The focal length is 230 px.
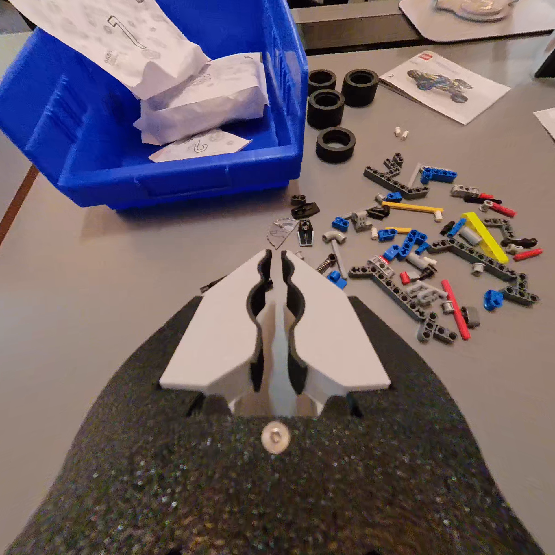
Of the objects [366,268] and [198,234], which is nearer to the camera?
[366,268]

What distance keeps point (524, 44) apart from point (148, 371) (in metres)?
0.613

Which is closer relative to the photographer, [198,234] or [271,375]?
[271,375]

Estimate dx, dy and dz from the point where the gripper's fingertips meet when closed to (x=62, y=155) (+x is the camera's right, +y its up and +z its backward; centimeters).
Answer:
(-18.2, 8.9, -4.4)

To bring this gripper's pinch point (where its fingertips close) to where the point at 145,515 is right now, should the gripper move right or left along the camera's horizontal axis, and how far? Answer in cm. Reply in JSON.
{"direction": "left", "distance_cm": 2.3}

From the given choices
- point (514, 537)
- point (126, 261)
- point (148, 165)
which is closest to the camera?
point (514, 537)

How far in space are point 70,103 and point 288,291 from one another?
10.88 inches

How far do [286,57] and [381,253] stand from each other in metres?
0.188

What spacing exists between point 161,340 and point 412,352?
8.1 centimetres

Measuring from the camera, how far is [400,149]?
263mm

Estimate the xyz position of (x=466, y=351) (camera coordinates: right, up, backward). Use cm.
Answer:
(13.8, -5.4, -17.0)

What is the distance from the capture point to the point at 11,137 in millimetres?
161

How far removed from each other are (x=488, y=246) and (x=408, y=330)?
0.106 meters

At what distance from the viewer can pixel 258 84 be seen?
0.251 meters

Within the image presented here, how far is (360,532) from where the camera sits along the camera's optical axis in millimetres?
38

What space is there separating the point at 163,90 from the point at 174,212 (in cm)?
13.5

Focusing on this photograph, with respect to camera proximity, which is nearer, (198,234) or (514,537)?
(514,537)

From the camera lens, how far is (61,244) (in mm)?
228

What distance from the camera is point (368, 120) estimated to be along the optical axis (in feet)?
0.943

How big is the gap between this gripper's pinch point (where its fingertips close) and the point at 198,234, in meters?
0.110

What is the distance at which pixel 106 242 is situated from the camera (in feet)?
0.745

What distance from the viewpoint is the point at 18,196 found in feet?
0.851

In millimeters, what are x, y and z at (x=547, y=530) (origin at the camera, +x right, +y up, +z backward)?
(148, -139, -128)

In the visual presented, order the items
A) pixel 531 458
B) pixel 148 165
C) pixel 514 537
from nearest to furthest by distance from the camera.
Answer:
1. pixel 514 537
2. pixel 531 458
3. pixel 148 165

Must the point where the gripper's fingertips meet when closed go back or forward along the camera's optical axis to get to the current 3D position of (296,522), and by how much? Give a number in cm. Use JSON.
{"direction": "back", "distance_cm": 11.3}

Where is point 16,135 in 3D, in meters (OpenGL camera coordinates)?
(-0.183, 0.100, -0.164)

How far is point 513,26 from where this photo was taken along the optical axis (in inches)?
14.20
